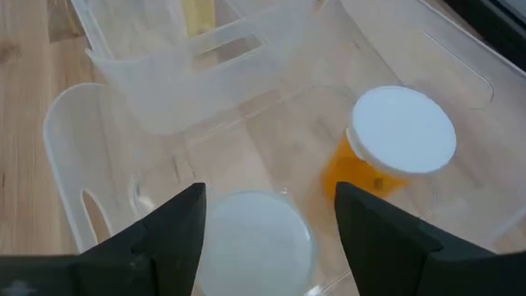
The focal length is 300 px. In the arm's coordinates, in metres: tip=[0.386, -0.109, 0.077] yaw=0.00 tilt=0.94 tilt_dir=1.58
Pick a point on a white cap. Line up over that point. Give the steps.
White cap: at (402, 138)
Going straight down, the gripper lands at: (252, 248)
Offset right in the image: about 0.065 m
Offset up in the image: about 0.031 m
Image right, in the arm's axes = (cos(yaw), sin(yaw)) = (cos(0.00), sin(0.00)) = (1.000, 0.000)
Image up, in the arm's axes = (-sin(yaw), cos(yaw)) = (0.000, 1.000)
Move = offset right * image right + offset up * image up = 0.065 * (1.000, 0.000) + 0.031 * (0.000, 1.000) = (0.065, 0.031) m
Target = tip + move = (0.386, -0.109) + (0.065, 0.031) = (0.451, -0.078) m
Distance to move = sqrt(0.065^2 + 0.031^2) = 0.072 m
Lined up to begin with (within 0.02 m)? 0.072 >= 0.02, so no
